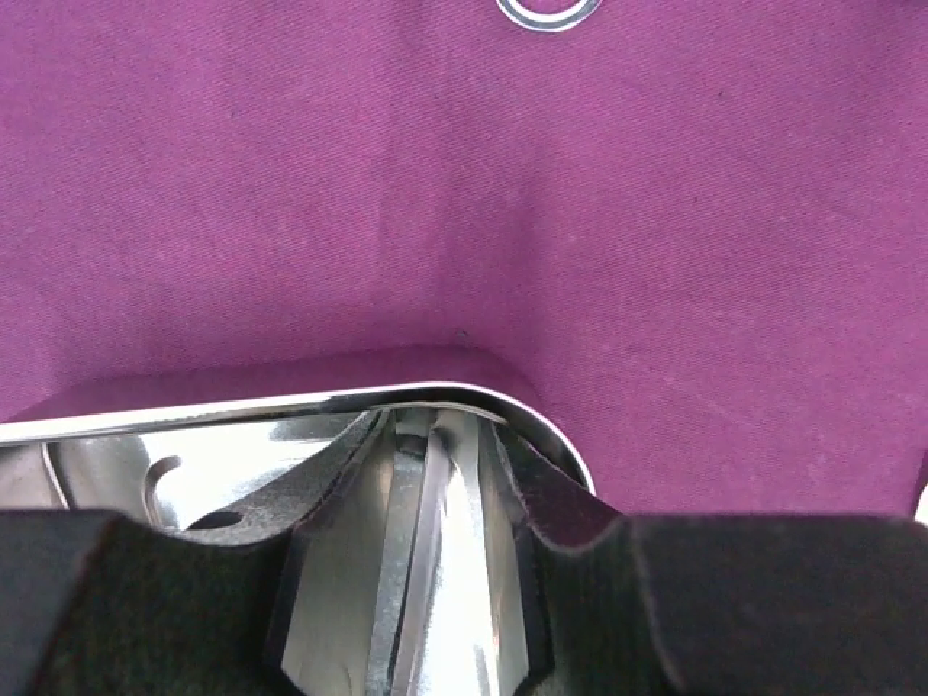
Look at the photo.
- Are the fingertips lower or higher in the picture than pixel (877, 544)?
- Higher.
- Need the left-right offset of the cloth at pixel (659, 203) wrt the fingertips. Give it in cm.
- 5.2 centimeters right.
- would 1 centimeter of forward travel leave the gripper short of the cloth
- Yep.
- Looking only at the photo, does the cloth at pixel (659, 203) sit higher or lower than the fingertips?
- Higher.
